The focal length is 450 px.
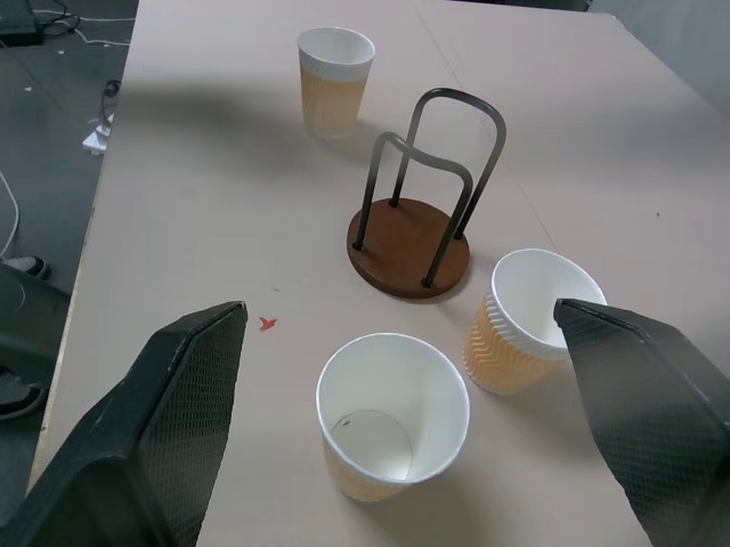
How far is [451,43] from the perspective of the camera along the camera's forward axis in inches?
24.88

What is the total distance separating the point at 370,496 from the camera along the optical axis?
0.787 ft

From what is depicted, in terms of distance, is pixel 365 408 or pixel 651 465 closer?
pixel 651 465

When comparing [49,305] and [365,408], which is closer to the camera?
[365,408]

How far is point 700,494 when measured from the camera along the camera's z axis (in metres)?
0.063

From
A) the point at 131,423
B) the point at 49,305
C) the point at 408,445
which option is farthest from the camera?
the point at 49,305

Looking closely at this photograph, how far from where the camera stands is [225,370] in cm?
8.9

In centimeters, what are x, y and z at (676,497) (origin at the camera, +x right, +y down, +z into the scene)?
(4.7, 3.3, 6.6)

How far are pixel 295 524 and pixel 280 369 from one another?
9.4 centimetres

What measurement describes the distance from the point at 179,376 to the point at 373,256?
296 mm

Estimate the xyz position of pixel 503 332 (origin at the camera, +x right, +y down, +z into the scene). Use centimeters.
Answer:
(8.4, 3.4, 26.0)

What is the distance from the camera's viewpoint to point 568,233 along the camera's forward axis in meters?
0.421

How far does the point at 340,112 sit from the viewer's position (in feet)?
1.429

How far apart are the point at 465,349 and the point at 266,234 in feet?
0.596

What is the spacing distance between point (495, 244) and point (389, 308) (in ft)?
0.408

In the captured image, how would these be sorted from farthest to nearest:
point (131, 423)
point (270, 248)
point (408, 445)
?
point (270, 248)
point (408, 445)
point (131, 423)

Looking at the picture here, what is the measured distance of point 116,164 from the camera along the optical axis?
0.395 metres

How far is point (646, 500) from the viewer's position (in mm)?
72

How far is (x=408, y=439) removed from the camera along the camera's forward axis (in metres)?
0.282

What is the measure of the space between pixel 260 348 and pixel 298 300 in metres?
0.048

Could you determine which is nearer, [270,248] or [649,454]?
[649,454]

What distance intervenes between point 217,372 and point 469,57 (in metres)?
0.641

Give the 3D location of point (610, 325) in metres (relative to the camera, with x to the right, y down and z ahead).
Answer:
(0.047, 0.010, 0.083)
